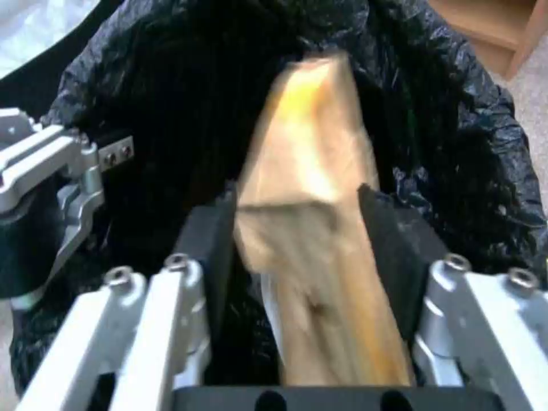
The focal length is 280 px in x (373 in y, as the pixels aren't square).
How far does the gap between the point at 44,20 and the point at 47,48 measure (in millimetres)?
30

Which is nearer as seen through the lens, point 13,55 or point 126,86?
point 126,86

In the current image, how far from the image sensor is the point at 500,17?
0.70 m

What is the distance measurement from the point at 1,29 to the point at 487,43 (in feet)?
3.12

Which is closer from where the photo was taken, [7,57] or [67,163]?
[67,163]

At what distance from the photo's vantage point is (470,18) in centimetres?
72.7

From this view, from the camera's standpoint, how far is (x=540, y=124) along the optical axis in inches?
23.61

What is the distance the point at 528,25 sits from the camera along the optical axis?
0.63 metres

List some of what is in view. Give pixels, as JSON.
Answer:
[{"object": "tan paper", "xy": [311, 206]}]

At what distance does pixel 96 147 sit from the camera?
14.8 centimetres

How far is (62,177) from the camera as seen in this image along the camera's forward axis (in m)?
0.14

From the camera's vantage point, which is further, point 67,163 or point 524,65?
point 524,65

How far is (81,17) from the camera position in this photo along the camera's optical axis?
40.2 centimetres

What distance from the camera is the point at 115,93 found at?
157 millimetres

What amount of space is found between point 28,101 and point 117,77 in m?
0.42

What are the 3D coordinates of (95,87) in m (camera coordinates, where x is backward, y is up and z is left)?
(-0.151, 0.049, 0.099)

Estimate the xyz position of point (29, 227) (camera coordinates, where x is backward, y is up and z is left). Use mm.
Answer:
(-119, -7, 106)

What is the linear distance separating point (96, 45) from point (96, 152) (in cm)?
4.4
